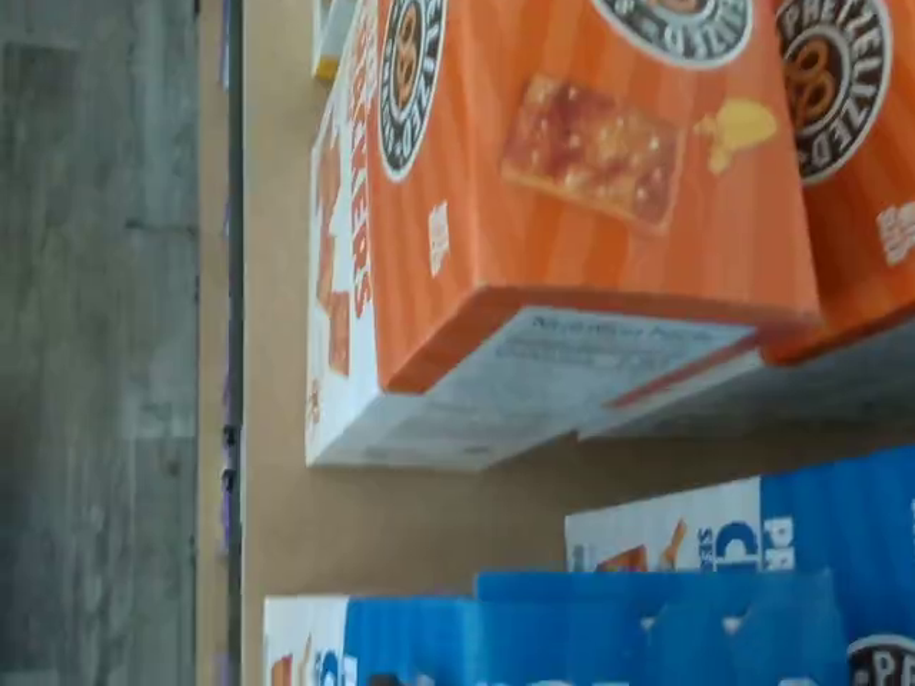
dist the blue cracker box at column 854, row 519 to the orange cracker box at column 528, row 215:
4.8 inches
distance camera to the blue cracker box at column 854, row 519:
8.3 inches
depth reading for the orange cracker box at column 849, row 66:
8.9 inches
